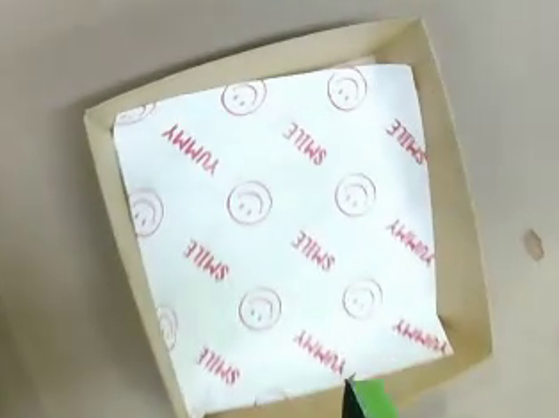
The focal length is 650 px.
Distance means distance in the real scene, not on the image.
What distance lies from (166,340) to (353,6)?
156mm

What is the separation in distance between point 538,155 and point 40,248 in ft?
0.741

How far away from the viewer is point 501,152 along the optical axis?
0.284m

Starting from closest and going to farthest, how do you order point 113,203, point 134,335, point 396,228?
point 113,203
point 134,335
point 396,228

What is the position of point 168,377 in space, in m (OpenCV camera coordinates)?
(-0.040, 0.062, 0.228)

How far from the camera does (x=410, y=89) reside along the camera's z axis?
10.30 inches

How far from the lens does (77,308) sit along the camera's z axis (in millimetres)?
240

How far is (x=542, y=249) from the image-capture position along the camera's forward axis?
29.6cm

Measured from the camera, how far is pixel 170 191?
243mm

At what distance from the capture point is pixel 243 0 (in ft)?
0.803

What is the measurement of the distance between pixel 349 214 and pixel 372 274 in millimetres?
29

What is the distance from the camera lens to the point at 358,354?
0.274 meters

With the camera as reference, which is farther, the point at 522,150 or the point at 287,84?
the point at 522,150

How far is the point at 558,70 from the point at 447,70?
6.5cm

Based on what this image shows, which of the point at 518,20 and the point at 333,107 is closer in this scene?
the point at 333,107

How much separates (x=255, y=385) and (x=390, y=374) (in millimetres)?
62

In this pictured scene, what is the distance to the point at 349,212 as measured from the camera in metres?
0.265

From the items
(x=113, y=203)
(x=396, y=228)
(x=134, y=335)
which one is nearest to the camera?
(x=113, y=203)

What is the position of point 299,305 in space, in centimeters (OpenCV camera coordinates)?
(0.9, 3.9, 26.4)

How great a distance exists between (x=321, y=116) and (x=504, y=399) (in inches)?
6.70

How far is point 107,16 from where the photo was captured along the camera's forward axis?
231mm

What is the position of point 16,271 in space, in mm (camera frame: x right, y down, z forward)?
(-100, 24, 232)
